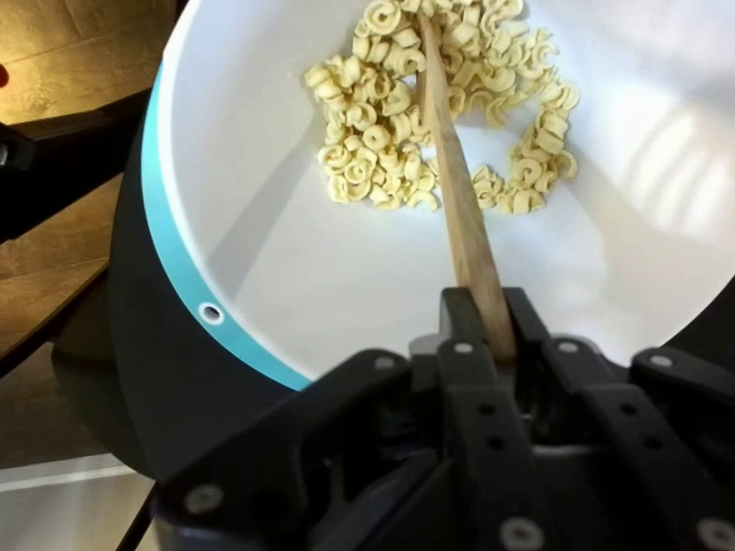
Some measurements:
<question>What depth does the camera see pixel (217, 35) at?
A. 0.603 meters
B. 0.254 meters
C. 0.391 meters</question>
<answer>B</answer>
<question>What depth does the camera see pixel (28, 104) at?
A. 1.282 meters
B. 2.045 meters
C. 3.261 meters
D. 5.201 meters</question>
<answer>A</answer>
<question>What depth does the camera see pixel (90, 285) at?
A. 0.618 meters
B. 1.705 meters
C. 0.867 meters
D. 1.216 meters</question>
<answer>D</answer>
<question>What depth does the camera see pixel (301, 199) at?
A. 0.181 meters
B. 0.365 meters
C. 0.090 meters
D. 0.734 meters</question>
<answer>B</answer>
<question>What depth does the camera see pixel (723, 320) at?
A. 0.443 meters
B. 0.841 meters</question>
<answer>A</answer>
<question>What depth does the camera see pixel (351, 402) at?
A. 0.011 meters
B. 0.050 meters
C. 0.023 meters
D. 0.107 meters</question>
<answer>D</answer>
